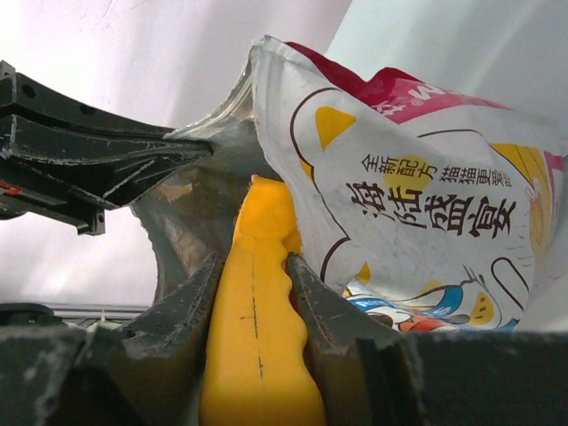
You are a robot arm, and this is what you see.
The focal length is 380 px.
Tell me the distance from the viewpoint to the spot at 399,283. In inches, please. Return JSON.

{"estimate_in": 7.0}

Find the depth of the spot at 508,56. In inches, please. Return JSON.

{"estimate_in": 15.0}

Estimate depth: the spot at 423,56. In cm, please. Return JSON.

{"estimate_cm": 46.9}

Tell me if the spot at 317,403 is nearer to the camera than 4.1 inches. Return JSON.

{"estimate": true}

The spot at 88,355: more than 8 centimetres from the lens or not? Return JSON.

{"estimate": false}

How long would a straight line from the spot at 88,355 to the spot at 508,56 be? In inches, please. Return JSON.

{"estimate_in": 17.6}

